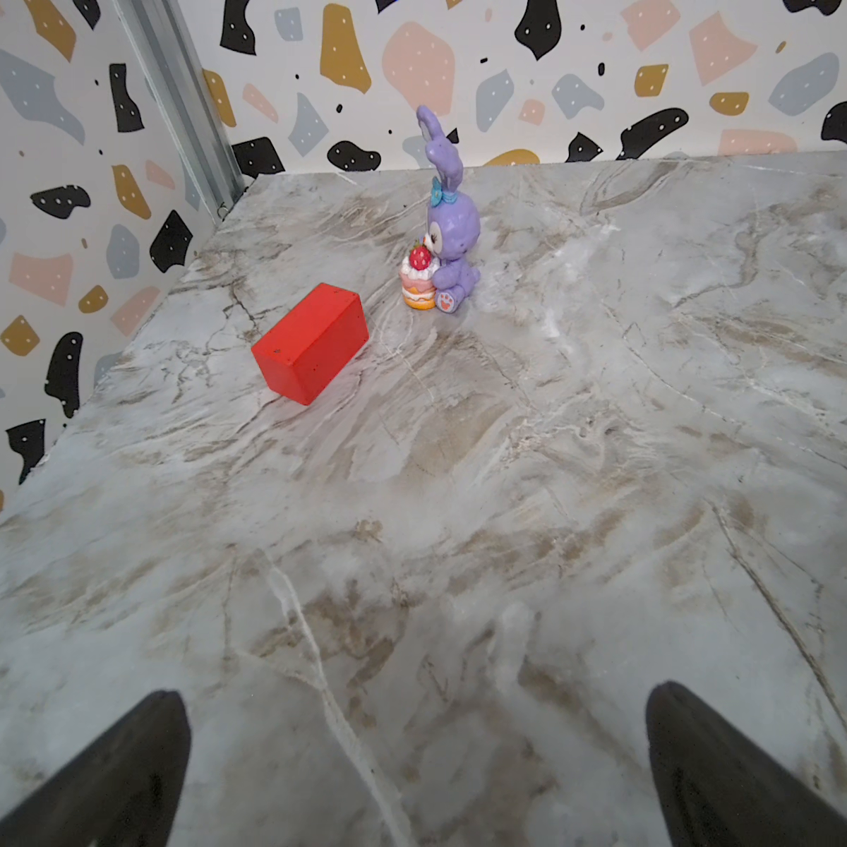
the red block horizontal offset from tool tip (inches; count right as positive) = -2.1
camera range to the red block (inches) = 9.2
in-hand camera vertical offset from the tool axis to the red block (inches; use signs: + is up) = 0.9
